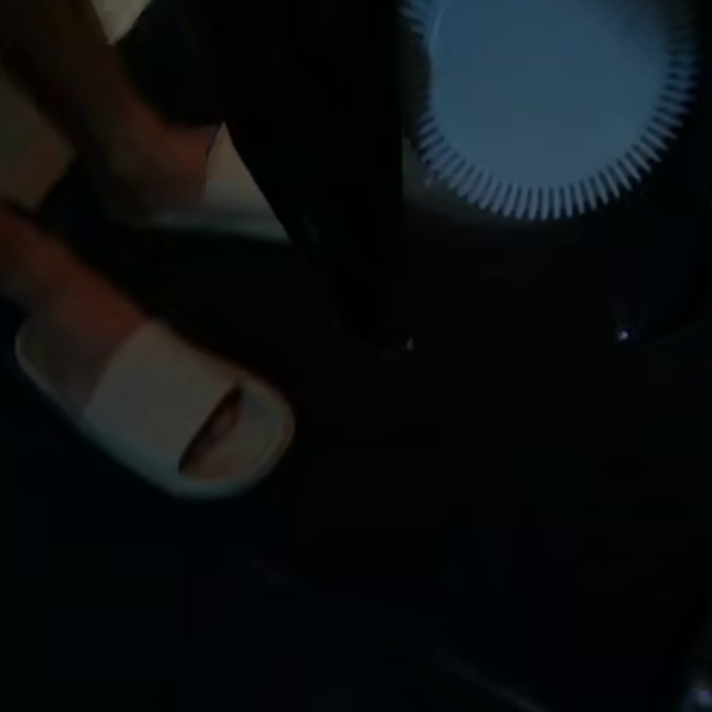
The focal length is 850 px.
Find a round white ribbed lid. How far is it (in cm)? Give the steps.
Pixel: (549, 62)
Endpoints: (404, 65), (698, 65)
Size in the image = 698 - 404 = 294 px
Actual size ≈ 2.6 cm
Distance from the camera = focal length * actual size / size in the image = 850 * 2.6 / 294 = 7.5 cm
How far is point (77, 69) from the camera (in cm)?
52.4
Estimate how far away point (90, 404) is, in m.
0.570
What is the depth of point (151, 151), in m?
0.593
